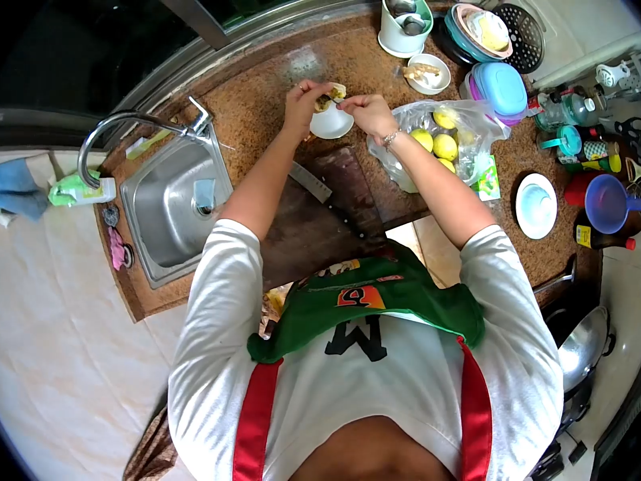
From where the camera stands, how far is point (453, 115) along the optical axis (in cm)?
42.0

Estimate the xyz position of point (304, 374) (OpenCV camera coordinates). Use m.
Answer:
(-0.015, 0.112, 0.183)

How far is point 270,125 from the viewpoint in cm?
54.9

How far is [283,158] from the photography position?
0.380 meters

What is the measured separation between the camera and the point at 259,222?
1.167ft

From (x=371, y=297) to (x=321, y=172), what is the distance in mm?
323

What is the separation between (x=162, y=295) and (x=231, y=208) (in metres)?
0.571

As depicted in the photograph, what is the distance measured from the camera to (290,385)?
0.564 feet

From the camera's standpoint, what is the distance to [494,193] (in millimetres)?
466

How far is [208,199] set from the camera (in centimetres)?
80.7

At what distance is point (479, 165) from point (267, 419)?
0.545 meters

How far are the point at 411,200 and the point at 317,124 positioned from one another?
0.917 feet

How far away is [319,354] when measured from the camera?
8.29 inches

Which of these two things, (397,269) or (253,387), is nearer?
(253,387)

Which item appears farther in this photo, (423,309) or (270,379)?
(423,309)

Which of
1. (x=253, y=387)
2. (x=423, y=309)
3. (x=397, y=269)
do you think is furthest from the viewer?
(x=397, y=269)

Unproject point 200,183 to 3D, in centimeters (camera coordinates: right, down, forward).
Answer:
(-43.7, -20.7, 80.2)

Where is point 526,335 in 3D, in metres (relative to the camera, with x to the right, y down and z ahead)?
(0.200, 0.093, 0.163)

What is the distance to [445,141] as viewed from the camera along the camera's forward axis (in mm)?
458

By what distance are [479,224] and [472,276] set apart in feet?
0.250

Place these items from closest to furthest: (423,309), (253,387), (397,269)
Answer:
(253,387)
(423,309)
(397,269)

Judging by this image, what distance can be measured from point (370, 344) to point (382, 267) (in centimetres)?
17.2
